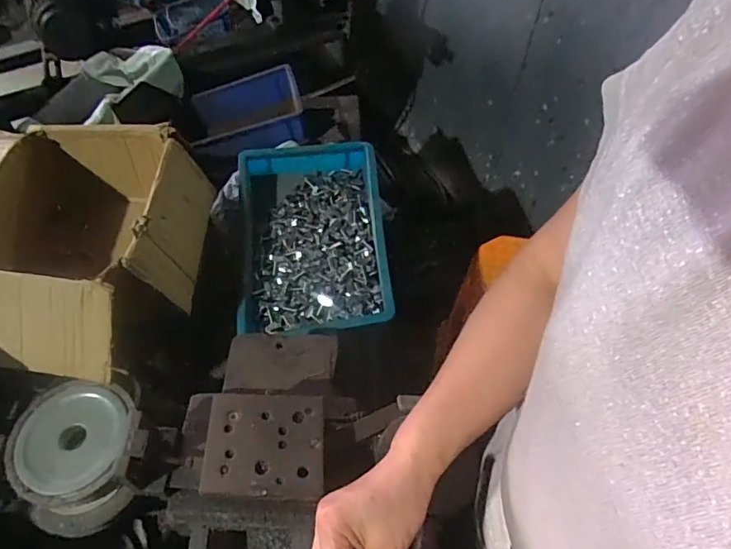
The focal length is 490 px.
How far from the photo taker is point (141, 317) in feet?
2.388

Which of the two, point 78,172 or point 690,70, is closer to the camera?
point 690,70

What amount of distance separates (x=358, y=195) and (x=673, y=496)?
2.503ft

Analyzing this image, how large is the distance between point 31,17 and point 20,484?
1.129 m

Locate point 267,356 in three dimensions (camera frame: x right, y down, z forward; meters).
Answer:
(-0.123, 0.101, 0.583)

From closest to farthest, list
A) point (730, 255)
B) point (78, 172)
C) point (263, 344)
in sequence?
point (730, 255) < point (263, 344) < point (78, 172)

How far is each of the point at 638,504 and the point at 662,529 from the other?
0.038 feet

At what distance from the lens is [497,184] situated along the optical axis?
5.484ft

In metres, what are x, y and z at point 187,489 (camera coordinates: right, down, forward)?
(-0.177, 0.211, 0.454)

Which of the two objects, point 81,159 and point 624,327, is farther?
point 81,159

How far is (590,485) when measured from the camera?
0.778ft

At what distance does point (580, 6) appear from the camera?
113.8 centimetres

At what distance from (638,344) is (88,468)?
1.929 ft

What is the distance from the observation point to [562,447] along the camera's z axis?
0.257 m

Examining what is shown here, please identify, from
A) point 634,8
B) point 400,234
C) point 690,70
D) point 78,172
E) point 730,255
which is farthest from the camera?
point 400,234

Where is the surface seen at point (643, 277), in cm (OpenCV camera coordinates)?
(11.1, 0.2, 21.9)

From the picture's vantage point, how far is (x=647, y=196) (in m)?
0.232

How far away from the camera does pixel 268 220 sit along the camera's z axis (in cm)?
88.8

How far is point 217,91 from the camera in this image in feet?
3.669

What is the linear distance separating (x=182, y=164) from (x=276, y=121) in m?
0.304

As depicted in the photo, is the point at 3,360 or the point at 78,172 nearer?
the point at 3,360

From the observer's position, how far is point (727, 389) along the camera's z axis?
19.7 centimetres

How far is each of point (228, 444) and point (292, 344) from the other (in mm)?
188
